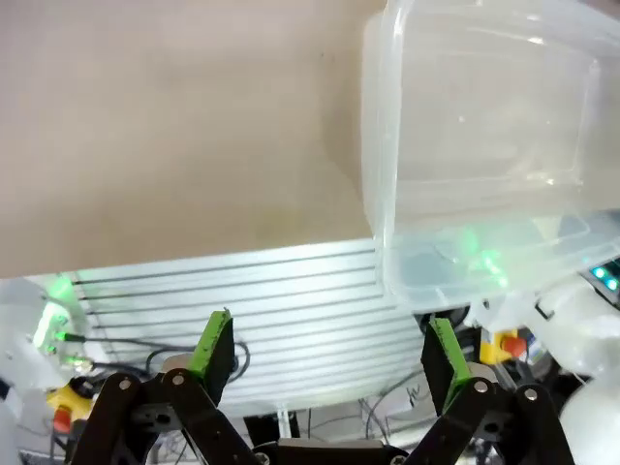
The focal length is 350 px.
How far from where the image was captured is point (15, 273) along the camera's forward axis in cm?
26.2

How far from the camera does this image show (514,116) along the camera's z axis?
276mm

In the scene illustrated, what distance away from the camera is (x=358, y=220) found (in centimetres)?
30.3

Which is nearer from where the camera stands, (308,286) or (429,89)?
(429,89)

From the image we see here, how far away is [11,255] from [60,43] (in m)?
0.205

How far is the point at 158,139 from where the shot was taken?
237 mm

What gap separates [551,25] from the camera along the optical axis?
23.2 centimetres

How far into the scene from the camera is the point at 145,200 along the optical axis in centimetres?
25.8

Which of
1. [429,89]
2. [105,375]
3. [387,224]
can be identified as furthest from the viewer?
[105,375]

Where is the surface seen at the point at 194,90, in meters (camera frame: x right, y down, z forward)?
(-0.082, -0.104, 0.225)

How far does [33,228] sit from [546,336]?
0.597 m

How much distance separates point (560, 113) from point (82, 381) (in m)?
0.807

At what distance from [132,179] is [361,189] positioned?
186 millimetres

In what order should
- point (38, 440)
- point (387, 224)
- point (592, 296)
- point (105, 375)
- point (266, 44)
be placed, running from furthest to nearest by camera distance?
point (38, 440), point (105, 375), point (592, 296), point (266, 44), point (387, 224)

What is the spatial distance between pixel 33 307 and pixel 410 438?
0.748 meters

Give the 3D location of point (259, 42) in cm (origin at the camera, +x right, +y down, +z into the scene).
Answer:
(-3.5, -13.5, 21.6)

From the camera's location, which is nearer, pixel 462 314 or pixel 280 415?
pixel 462 314

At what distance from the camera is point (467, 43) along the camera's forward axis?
23.7 cm

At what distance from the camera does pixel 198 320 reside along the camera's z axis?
0.506 m

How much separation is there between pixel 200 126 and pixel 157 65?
0.184ft

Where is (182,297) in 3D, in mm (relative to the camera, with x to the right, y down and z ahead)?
(-184, 87, 480)

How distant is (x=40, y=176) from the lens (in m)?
0.226

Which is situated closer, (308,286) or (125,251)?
(125,251)
